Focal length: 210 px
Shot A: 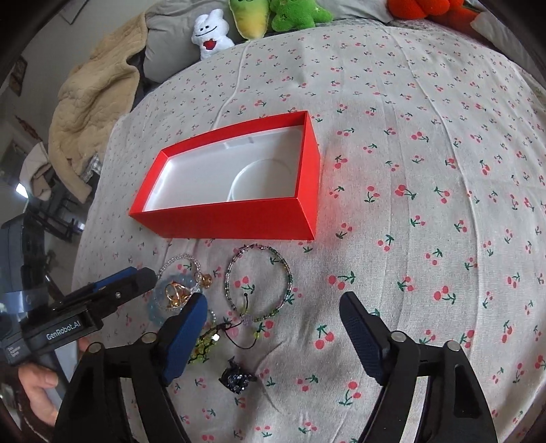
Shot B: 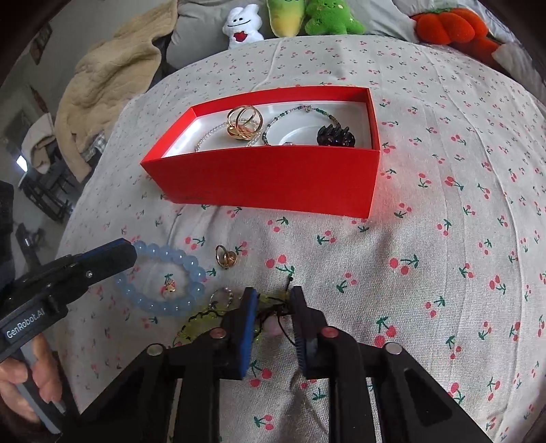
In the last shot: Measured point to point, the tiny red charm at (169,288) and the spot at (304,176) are 127 millimeters apart.
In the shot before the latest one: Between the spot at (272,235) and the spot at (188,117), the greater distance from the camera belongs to the spot at (188,117).
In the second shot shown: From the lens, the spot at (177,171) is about 142 millimeters away.
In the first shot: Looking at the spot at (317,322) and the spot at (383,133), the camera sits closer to the spot at (317,322).
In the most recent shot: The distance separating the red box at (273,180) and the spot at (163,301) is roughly 120 millimeters.
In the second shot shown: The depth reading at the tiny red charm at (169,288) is 146 millimeters.
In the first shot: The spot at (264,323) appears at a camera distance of 152 millimeters.
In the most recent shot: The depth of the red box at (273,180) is 125 millimeters.
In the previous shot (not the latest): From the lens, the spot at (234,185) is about 171 millimeters away.
